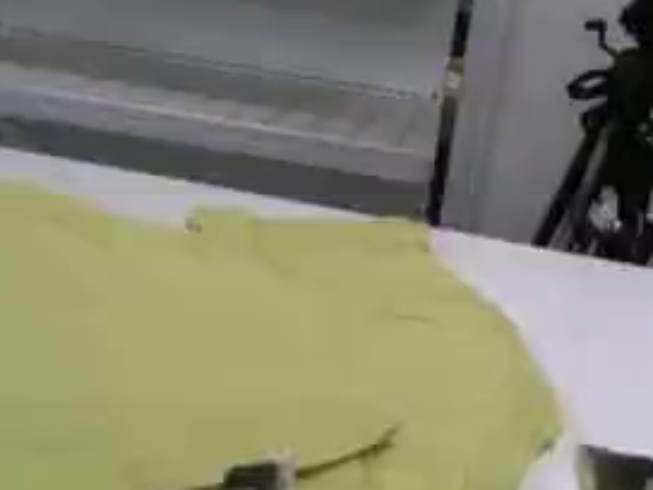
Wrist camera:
Operator: Let me know the depth of the point at [174, 265]. Report lengths in cm.
Robot: around 45.5cm
Operator: Let me know the depth of the point at [543, 387]. Report lengths in cm.
Robot: around 35.0cm
Operator: Let me know the depth of the point at [358, 147]. Report lengths in cm.
Robot: around 101.9cm
Operator: Let me know the depth of the point at [44, 44]. Report lengths in cm.
Robot: around 142.8cm
